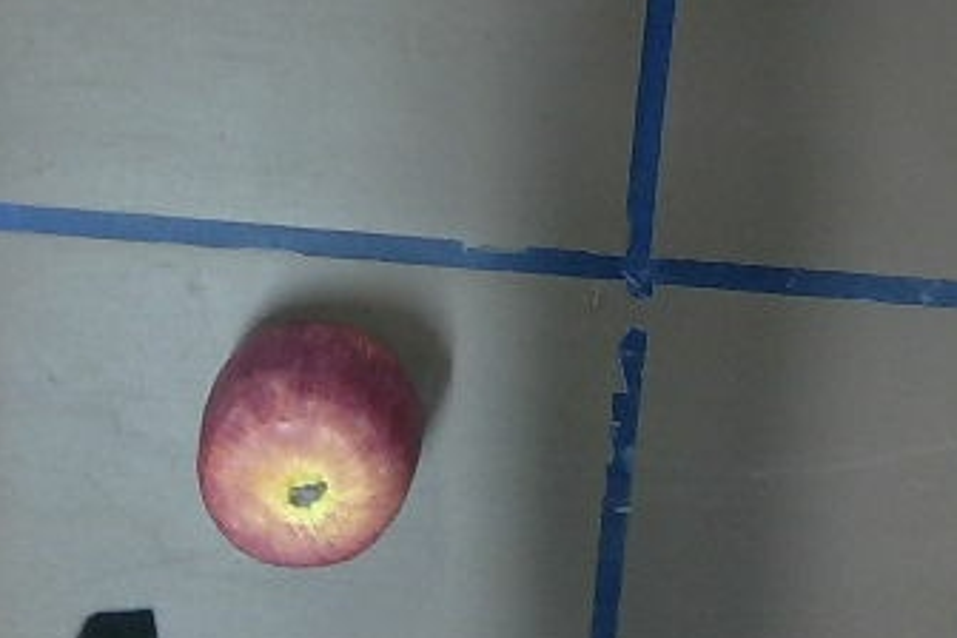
For the red apple at column 314, row 417, the width is 7.0cm.
In camera coordinates, the red apple at column 314, row 417 has a depth of 41.8cm.
